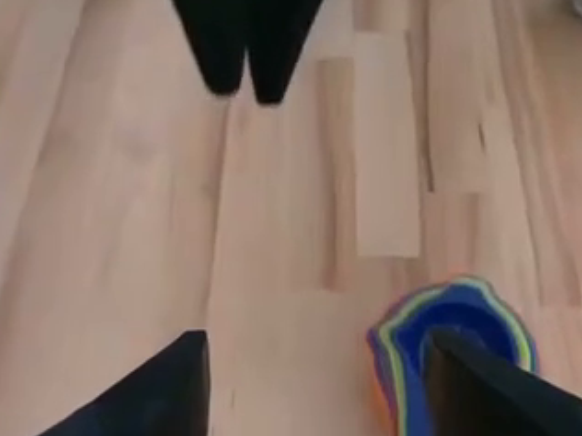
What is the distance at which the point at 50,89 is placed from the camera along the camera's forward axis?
46.8cm

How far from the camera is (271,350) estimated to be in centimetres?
35.4

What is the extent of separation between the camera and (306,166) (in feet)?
1.395

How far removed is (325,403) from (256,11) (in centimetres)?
21.2

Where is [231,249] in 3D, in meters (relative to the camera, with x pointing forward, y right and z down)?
(0.390, -0.040, 0.021)

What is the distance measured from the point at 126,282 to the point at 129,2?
27.1 cm

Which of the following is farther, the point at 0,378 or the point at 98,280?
the point at 98,280

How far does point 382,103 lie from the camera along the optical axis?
1.494 ft

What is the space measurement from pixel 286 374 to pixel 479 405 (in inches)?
10.72

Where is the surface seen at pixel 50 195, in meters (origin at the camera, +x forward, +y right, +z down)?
(0.414, -0.170, -0.015)

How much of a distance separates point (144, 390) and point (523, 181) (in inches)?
15.27

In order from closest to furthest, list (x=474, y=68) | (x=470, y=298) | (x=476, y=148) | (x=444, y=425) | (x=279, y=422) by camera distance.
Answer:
1. (x=444, y=425)
2. (x=470, y=298)
3. (x=279, y=422)
4. (x=476, y=148)
5. (x=474, y=68)

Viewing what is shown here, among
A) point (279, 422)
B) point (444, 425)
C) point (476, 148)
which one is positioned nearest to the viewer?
point (444, 425)

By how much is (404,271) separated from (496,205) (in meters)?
0.083

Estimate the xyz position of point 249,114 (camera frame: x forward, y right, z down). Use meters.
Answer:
(0.452, -0.032, -0.077)

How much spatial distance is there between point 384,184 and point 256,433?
188 millimetres

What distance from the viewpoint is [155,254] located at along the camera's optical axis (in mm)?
388

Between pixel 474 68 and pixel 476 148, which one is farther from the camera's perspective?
pixel 474 68

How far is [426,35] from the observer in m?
0.492

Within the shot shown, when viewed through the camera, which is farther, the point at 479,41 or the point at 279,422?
the point at 479,41

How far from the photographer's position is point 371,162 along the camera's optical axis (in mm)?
426

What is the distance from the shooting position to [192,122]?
1.470ft

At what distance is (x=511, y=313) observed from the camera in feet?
0.974
